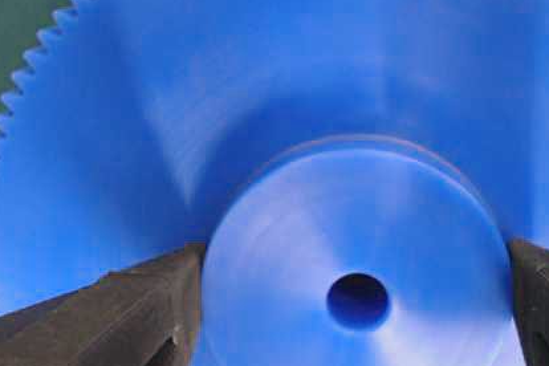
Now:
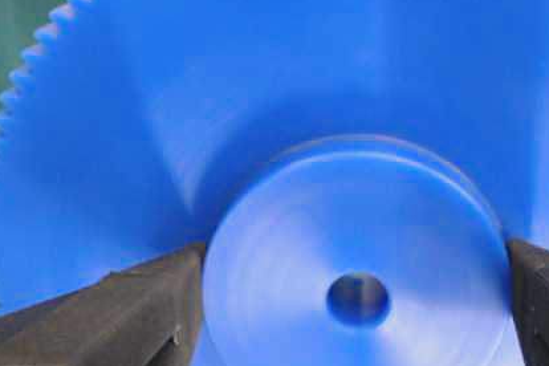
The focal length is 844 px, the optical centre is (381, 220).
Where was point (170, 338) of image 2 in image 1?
on the gripper
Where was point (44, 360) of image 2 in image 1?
on the gripper
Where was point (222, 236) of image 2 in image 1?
moved
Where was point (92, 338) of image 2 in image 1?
on the gripper
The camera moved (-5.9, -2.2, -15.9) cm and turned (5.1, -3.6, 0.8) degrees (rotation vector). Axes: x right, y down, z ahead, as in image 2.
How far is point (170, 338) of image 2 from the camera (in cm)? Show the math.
Match in image 1: it moves with the camera, so can't triangulate
Estimated depth: about 14.3 cm
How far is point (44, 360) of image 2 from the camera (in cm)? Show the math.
Match in image 1: it moves with the camera, so can't triangulate
Estimated depth: about 10.3 cm
